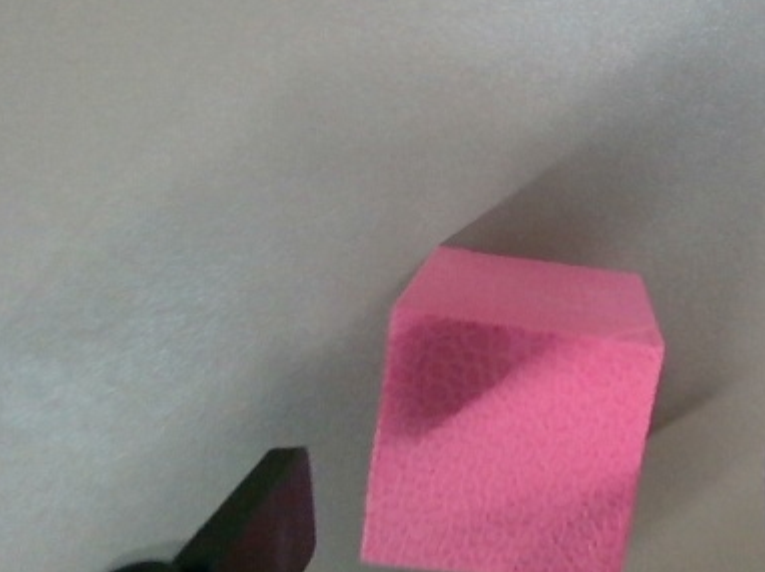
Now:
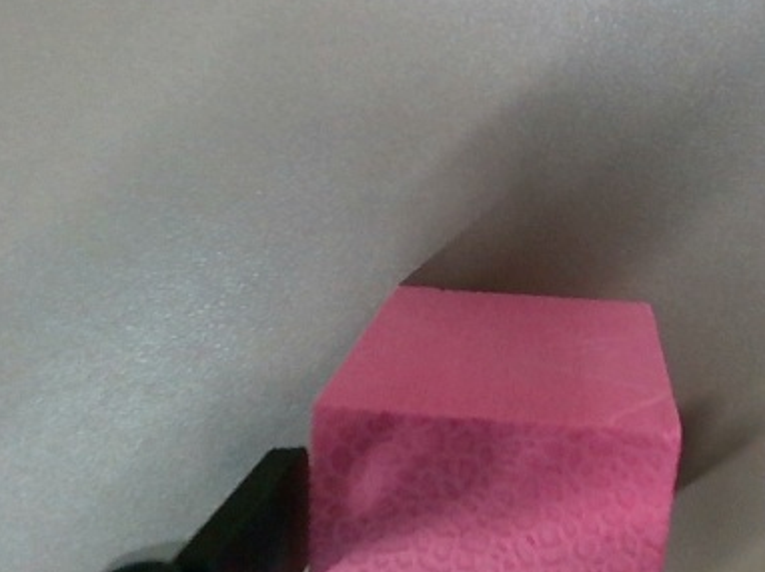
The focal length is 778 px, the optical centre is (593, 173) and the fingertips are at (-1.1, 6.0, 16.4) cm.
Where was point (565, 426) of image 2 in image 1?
[577, 337]
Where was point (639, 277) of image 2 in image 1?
[632, 254]
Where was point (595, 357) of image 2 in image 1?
[598, 300]
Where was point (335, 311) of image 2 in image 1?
[380, 273]
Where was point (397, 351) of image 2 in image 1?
[447, 283]
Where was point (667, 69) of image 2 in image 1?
[666, 88]
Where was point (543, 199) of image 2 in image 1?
[560, 185]
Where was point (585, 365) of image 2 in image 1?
[591, 304]
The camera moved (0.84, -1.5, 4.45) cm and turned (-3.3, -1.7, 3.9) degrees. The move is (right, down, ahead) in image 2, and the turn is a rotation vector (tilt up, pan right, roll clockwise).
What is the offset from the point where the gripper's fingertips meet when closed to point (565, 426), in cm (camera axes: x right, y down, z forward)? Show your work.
In image 1: (577, 337)
Lens distortion: small
With the camera's turn undone = (577, 337) rotated by (3.3, 1.7, -3.9) degrees = (610, 291)
Parallax in y = 291 − 426 = -135 px
Pixels from centre = 291 − 173 = 118 px
Depth = (focal length × move down − pixels from centre × move ahead) / parallax = (778 × (-1.5) − 118 × 4.45) / (-135) = (-1167 − 525.1) / (-135) = -1692.1 / (-135) = 12.5 cm
Right of the camera = (x − centre x) × depth / focal length = (565 − 593) × 12.5 / 778 = -0.4 cm
Down from the camera = (y − centre y) × depth / focal length = (426 − 173) × 12.5 / 778 = 4.1 cm
From the fingertips = (right, down, depth) − fingertips = (-0.4, 4.1, 12.5) − (-1.1, 6.0, 16.4) = (0.7, -1.9, -3.9) cm
Between the fingers? no
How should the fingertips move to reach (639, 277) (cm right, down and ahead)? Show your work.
In image 1: (632, 254)
Lens distortion: small
With the camera's turn undone = (632, 254) rotated by (3.3, 1.7, -3.9) degrees = (659, 205)
Parallax in y = 205 − 277 = -72 px
Pixels from centre = 205 − 173 = 32 px
Depth = (focal length × move down − pixels from centre × move ahead) / parallax = (778 × (-1.5) − 32 × 4.45) / (-72) = (-1167 − 142.4) / (-72) = -1309.4 / (-72) = 18.2 cm
Right of the camera = (x − centre x) × depth / focal length = (639 − 593) × 18.2 / 778 = 1.1 cm
Down from the camera = (y − centre y) × depth / focal length = (277 − 173) × 18.2 / 778 = 2.4 cm
From the fingertips = (right, down, depth) − fingertips = (1.1, 2.4, 18.2) − (-1.1, 6.0, 16.4) = (2.2, -3.6, 1.8) cm
Between the fingers? no
